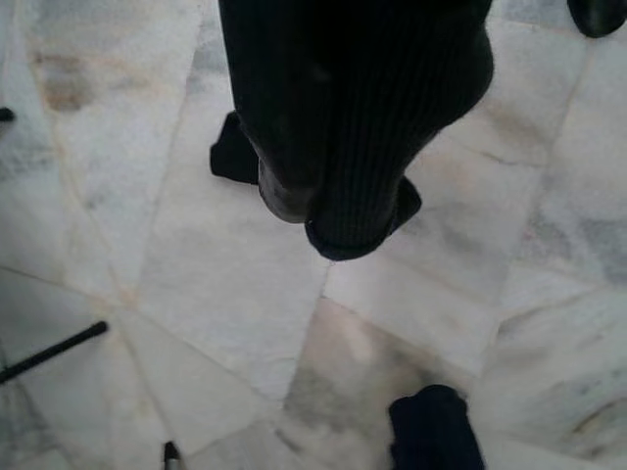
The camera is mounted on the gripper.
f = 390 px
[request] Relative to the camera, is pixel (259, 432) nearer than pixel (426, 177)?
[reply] no
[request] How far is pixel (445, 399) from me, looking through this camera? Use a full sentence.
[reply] Along the camera's viewing axis, pixel (445, 399) is 0.594 meters out.
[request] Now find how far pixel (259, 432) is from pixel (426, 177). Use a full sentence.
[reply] Pixel (426, 177) and pixel (259, 432) are 0.534 meters apart.
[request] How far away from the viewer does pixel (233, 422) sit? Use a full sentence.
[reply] Pixel (233, 422) is at a depth of 0.719 meters.
